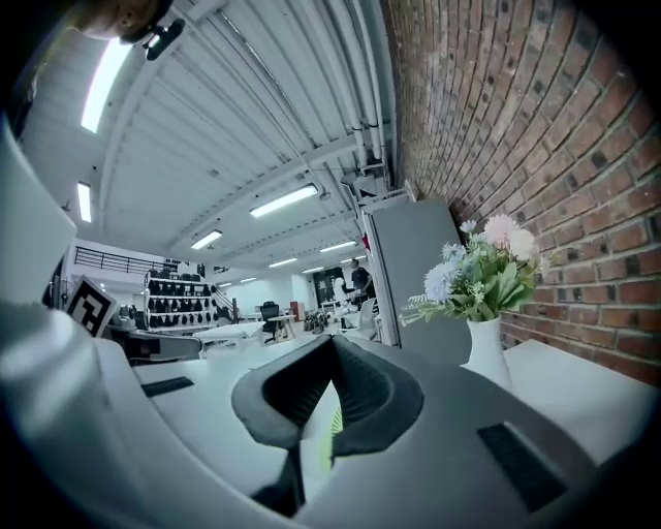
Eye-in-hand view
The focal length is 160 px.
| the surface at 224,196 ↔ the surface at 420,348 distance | 11 feet |
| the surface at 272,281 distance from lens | 14 feet |
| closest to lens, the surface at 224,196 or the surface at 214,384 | the surface at 214,384 |
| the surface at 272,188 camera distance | 8 feet |
